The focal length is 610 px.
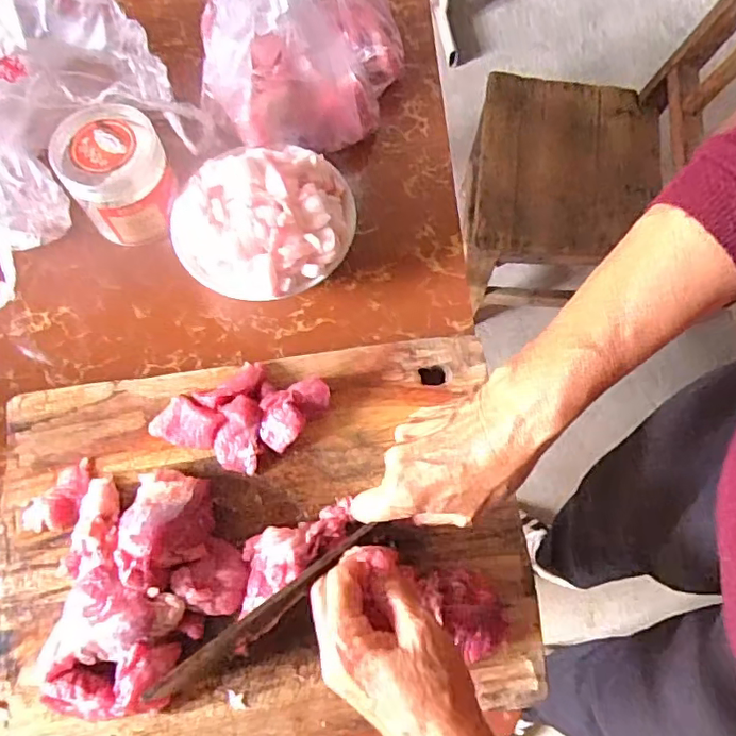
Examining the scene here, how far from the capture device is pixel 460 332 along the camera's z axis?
1.756 feet

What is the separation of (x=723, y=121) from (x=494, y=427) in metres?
0.75

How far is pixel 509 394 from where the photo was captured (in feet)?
1.09

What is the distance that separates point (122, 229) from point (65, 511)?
0.24m

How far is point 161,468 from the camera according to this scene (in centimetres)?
46.9

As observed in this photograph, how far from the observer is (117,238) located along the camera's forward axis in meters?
0.56

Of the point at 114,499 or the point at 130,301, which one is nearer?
the point at 114,499

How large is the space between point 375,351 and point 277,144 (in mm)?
203

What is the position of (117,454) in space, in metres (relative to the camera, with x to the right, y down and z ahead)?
(-0.196, 0.068, 0.479)

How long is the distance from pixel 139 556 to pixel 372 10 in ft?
1.57

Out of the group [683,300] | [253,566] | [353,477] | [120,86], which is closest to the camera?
[683,300]

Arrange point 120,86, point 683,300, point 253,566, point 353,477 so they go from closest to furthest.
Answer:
point 683,300, point 253,566, point 353,477, point 120,86

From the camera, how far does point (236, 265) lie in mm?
485

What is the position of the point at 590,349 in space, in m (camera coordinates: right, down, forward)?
(0.115, -0.010, 0.316)

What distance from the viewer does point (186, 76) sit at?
0.62m

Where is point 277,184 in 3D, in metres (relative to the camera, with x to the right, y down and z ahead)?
(-0.072, -0.144, 0.483)

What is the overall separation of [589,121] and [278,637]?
89.0cm

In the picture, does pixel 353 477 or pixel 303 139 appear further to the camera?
pixel 303 139

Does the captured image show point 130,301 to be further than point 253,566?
Yes

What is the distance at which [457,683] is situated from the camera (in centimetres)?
30.2

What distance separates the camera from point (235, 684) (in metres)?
0.42

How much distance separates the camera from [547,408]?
321 millimetres

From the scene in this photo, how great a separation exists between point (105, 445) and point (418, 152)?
391 millimetres
